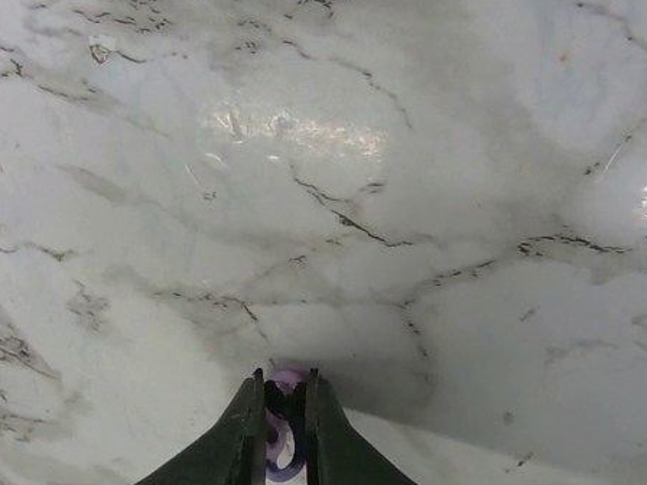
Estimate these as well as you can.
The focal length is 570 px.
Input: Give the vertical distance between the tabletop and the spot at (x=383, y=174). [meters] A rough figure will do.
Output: ~0.00m
